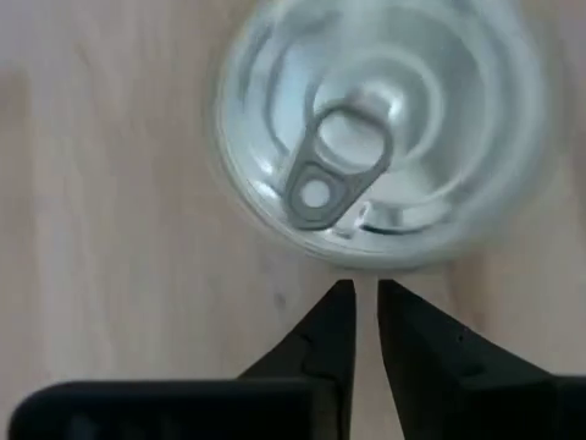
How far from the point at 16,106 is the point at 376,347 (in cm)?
15.0

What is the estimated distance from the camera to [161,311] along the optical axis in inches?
5.16

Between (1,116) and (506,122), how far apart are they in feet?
0.562

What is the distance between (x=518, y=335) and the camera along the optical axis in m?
0.113

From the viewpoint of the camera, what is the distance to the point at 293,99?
0.398 ft

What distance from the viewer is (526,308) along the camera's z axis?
114mm

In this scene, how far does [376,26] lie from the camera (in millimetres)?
118

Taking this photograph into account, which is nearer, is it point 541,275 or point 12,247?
point 541,275

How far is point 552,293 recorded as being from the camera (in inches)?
4.44

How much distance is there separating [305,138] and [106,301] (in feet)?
0.275

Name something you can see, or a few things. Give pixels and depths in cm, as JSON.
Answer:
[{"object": "round tin can", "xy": [375, 135], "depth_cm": 11.8}]

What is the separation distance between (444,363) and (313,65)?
0.309ft

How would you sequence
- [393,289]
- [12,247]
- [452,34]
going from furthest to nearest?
[12,247]
[452,34]
[393,289]

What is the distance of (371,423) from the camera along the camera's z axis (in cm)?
11.7

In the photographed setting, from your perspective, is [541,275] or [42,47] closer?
[541,275]

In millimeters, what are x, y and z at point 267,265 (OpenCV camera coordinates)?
(-8, 14, 125)

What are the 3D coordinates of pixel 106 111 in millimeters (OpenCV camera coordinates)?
(-64, -37, 143)

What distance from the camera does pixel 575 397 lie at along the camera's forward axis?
0.033m
